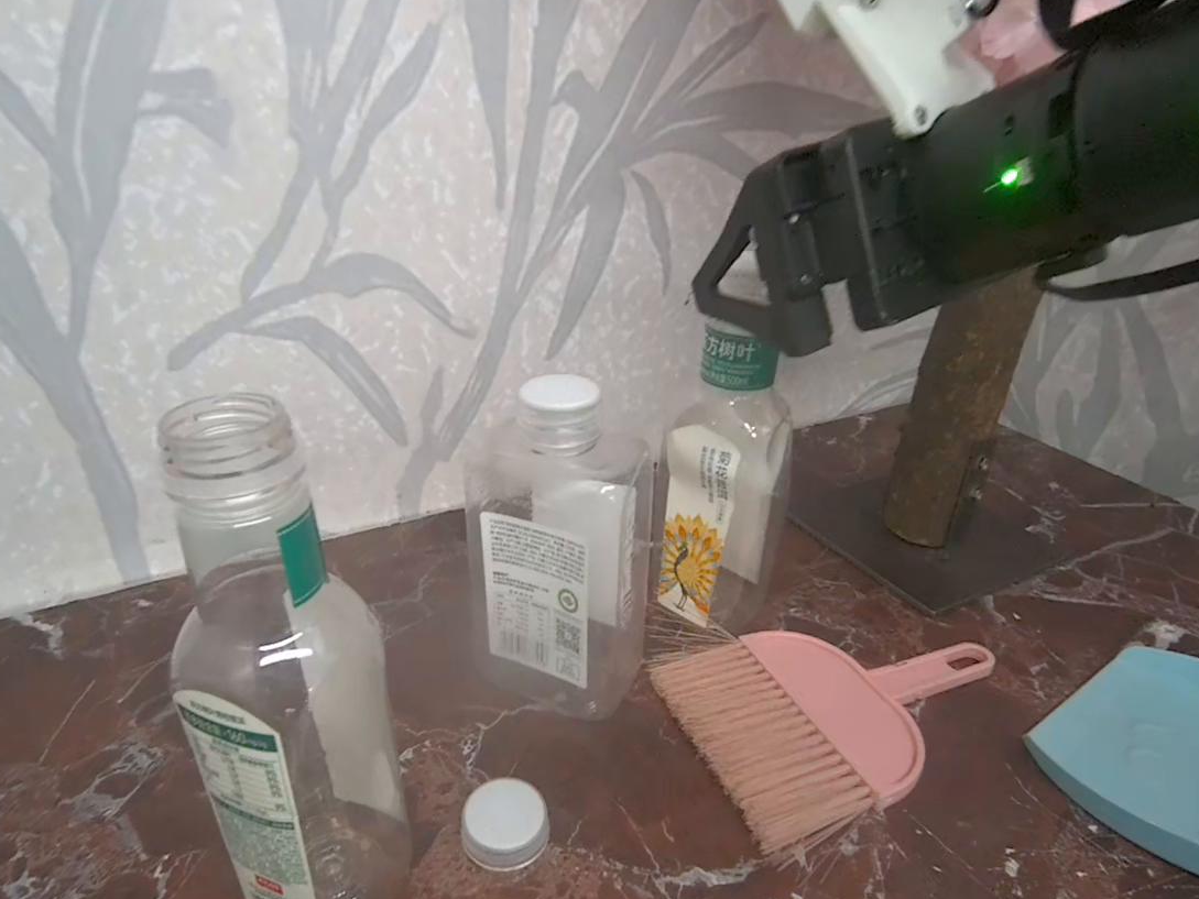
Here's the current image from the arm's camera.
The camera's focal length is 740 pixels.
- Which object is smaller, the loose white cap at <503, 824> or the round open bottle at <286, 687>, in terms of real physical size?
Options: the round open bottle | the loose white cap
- the loose white cap
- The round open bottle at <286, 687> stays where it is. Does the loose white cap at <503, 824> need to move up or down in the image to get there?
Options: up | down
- up
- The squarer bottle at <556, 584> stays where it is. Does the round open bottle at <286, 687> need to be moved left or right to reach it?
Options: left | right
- right
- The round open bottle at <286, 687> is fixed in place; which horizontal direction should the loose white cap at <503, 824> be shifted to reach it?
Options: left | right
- left
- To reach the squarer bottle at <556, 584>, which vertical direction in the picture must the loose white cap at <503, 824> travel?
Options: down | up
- up
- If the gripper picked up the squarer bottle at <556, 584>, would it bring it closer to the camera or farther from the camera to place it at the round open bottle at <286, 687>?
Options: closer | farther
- closer
